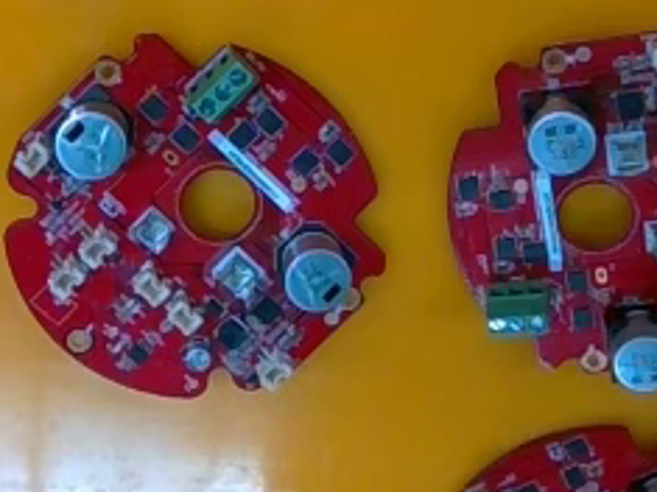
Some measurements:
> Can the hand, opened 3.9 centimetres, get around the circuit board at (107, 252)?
No.
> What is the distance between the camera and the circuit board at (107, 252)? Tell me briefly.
The distance from the camera to the circuit board at (107, 252) is 10.6 inches.
